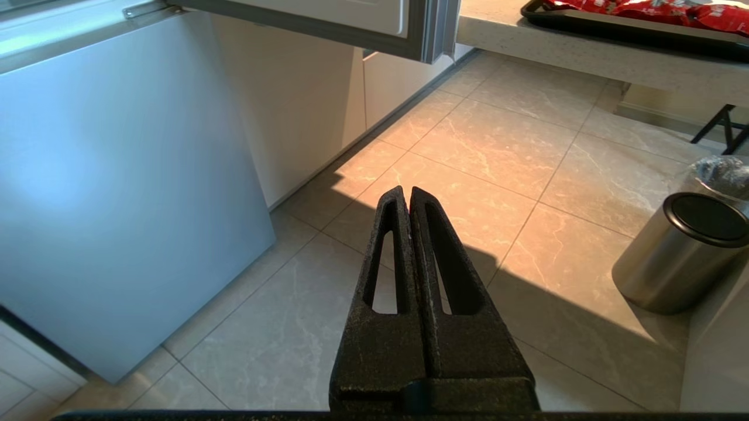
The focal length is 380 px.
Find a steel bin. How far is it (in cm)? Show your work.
Location: (679, 251)
Edge pixels: (651, 217), (710, 284)
Size in pixels = sqrt((710 - 651)**2 + (284 - 217)**2) = 89 px
Actual size ~ 25.2 cm
Depth = focal length * actual size / size in pixels = 380 * 25.2 / 89 = 107.6 cm
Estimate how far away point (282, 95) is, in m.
1.216
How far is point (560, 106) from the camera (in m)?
2.015
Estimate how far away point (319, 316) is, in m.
1.183
